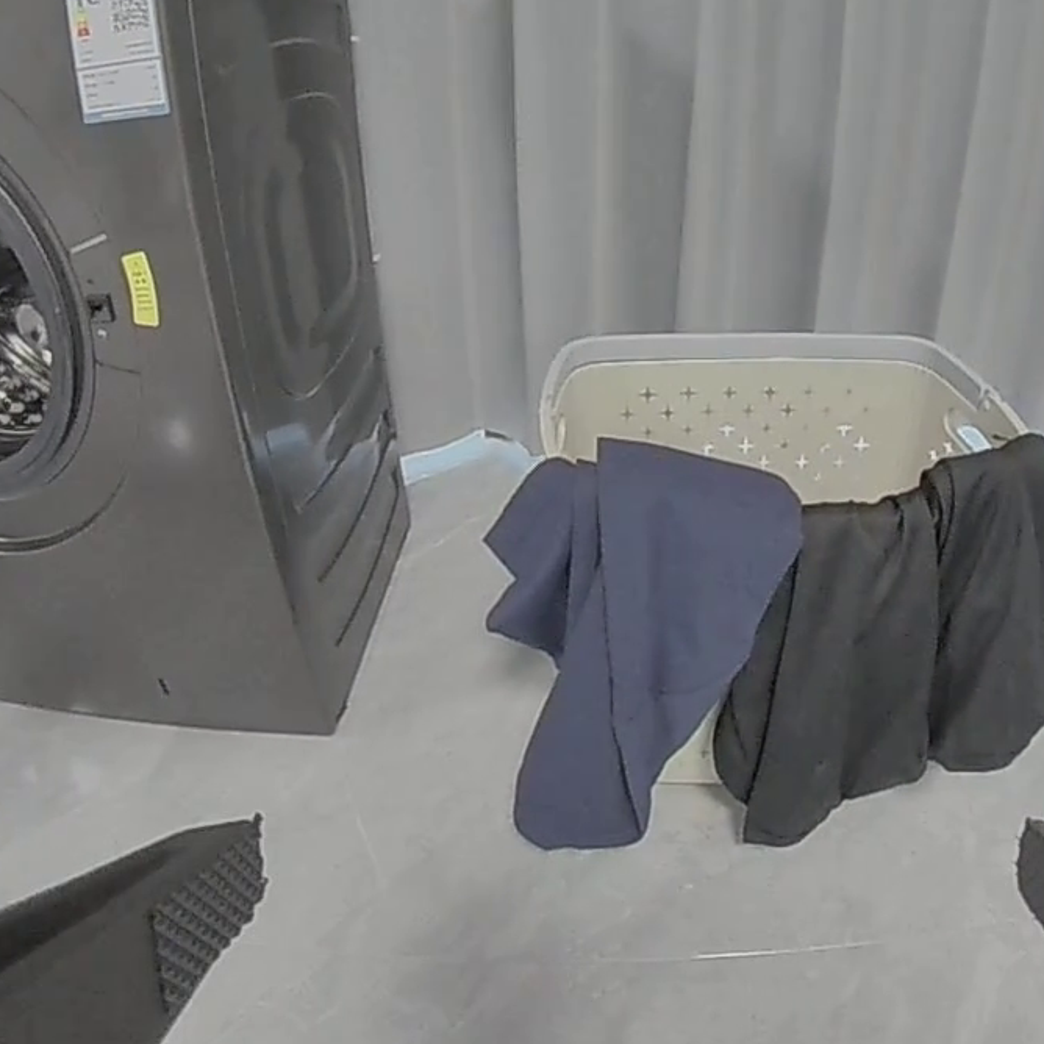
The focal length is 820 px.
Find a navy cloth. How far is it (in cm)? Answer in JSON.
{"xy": [643, 561], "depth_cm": 54.3}
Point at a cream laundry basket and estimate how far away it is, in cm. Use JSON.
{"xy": [830, 411], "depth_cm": 80.8}
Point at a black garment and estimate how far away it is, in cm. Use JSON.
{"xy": [915, 636], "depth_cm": 57.7}
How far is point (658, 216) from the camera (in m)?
1.096
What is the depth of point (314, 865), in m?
0.648
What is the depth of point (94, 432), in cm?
59.3
